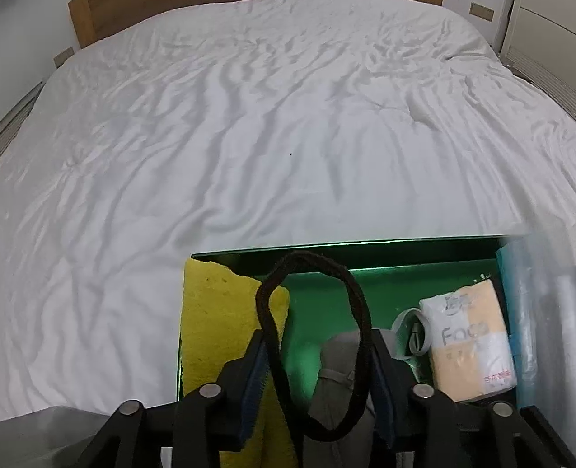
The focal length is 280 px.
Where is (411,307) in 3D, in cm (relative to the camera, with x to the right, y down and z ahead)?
(8.5, 5.0, 17.4)

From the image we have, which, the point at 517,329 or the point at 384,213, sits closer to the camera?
the point at 517,329

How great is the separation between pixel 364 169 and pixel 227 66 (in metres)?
0.404

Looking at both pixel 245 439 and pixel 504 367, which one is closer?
pixel 245 439

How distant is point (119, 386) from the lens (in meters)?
0.152

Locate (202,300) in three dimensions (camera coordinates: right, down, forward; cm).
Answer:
(-4.9, 3.6, 14.9)

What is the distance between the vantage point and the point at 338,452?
0.097 m

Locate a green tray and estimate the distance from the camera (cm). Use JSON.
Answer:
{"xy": [335, 288], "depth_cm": 18.8}

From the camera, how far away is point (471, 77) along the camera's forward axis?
45.5 cm

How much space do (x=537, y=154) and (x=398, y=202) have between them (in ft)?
0.960

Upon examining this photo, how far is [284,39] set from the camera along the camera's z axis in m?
0.587

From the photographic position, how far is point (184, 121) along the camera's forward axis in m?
0.333

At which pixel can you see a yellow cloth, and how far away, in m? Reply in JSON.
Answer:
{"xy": [217, 315], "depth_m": 0.145}

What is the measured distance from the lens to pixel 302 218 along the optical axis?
21.9 centimetres

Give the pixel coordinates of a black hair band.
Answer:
(312,279)

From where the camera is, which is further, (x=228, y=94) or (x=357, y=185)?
(x=228, y=94)

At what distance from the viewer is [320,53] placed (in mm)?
494

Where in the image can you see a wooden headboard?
(96, 13)

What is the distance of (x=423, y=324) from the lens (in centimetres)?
15.2

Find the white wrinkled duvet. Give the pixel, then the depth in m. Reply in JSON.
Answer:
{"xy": [267, 121], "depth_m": 0.309}

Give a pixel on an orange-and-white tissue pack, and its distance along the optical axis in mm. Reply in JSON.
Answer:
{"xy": [470, 338], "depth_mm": 130}

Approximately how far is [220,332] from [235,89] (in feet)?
1.220

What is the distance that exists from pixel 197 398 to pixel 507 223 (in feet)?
0.918
